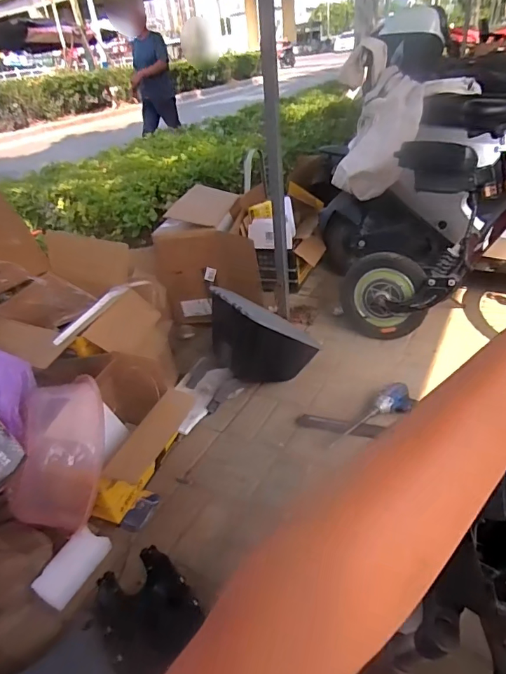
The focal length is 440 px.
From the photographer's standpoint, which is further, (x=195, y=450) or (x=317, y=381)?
(x=317, y=381)

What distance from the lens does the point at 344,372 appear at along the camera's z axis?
1.468 m

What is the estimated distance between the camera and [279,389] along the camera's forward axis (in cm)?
145.4

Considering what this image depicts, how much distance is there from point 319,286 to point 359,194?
480 millimetres

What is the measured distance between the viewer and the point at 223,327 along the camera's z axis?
4.732ft

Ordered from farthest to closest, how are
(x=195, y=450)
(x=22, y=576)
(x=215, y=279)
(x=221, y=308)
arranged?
(x=215, y=279) > (x=221, y=308) > (x=195, y=450) > (x=22, y=576)

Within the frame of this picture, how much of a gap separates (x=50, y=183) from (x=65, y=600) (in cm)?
206.8

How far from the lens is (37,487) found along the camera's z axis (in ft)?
3.125

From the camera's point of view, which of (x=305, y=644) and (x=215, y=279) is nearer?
(x=305, y=644)

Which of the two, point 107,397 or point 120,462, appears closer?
point 120,462

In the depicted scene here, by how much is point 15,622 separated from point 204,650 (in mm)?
946

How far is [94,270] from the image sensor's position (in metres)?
1.564

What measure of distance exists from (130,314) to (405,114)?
3.819 feet

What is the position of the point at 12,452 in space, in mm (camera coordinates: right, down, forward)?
(-497, 238, 913)

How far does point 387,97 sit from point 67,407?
1.483 meters

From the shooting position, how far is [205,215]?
1823 millimetres

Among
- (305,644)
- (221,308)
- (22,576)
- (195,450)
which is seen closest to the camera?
(305,644)

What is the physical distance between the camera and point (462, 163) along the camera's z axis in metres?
1.280

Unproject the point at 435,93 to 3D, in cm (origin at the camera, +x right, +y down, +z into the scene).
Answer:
(63.1, -84.2, 152.9)

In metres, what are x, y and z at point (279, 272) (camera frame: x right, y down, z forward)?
(0.101, -0.249, 1.697)

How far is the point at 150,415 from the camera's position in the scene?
1.106m

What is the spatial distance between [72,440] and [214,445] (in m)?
0.423

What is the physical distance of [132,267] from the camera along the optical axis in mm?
1785
